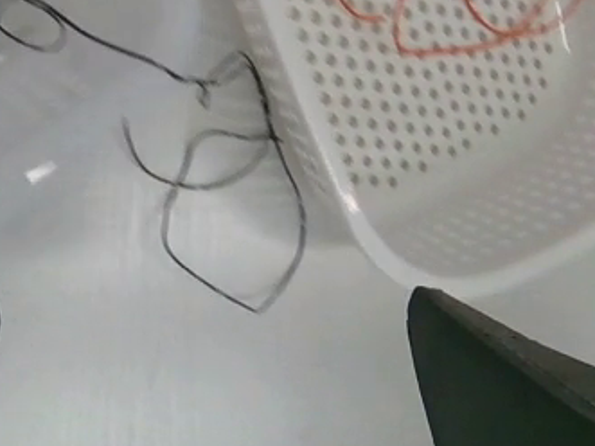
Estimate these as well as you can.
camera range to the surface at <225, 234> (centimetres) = 37.5
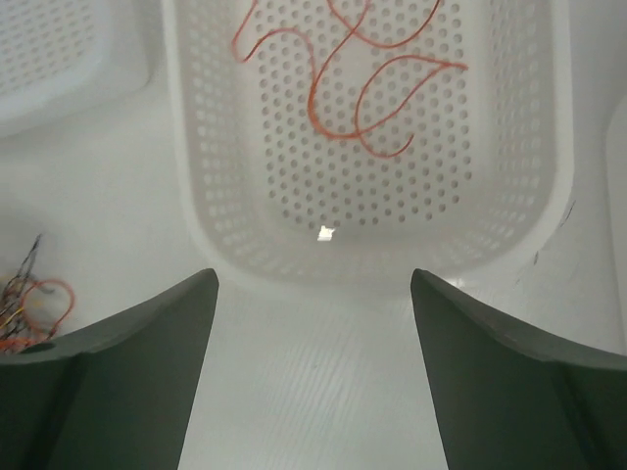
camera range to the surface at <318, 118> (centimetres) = 32.6
